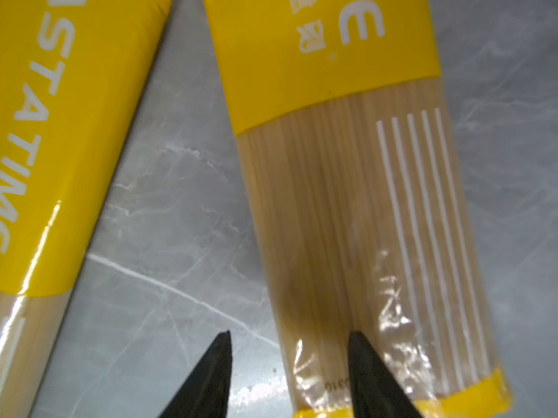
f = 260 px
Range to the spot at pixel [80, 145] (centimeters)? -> ~11 cm
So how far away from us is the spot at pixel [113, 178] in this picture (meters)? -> ~0.14 m
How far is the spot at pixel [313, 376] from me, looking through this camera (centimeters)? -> ~10 cm
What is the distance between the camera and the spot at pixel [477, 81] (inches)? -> ~4 in
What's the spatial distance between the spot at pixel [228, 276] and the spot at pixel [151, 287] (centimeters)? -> ~4 cm
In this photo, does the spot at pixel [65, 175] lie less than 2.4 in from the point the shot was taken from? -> no
